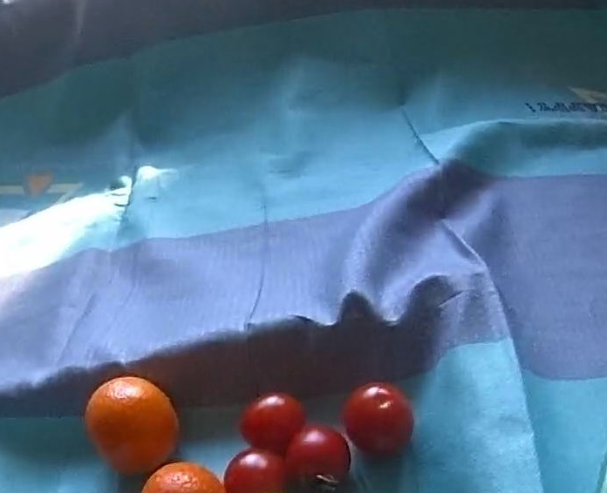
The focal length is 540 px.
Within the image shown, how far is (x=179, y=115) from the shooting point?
1.559 feet

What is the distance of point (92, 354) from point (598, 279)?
0.280 meters

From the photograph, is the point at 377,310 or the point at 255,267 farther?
the point at 255,267

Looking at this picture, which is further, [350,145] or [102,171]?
[102,171]

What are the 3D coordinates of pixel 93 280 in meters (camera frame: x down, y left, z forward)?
(0.020, 0.141, 0.346)

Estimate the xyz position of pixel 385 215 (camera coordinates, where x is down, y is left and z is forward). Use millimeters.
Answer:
(-19, -46, 302)

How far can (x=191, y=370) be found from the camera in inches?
9.74

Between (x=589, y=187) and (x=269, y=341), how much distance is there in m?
0.249

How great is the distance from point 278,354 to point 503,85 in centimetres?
34.8

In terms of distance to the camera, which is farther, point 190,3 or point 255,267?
point 190,3

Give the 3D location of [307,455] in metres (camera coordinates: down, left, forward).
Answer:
(0.082, -0.003, 0.202)

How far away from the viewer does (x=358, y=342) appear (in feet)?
0.785

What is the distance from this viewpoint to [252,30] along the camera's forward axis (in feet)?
1.605

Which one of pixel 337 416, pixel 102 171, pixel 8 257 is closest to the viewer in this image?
pixel 337 416

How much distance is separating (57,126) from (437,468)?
468mm

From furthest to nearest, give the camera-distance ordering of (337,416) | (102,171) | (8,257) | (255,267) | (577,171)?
(102,171) → (8,257) → (577,171) → (255,267) → (337,416)

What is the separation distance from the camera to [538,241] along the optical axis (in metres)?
0.302

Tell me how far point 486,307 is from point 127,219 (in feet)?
0.898

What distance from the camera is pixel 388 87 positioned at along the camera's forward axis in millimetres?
467

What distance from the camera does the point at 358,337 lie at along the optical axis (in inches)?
9.43

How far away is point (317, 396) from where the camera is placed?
24.1 cm

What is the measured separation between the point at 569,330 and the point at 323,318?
129 millimetres

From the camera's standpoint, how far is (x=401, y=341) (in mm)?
236
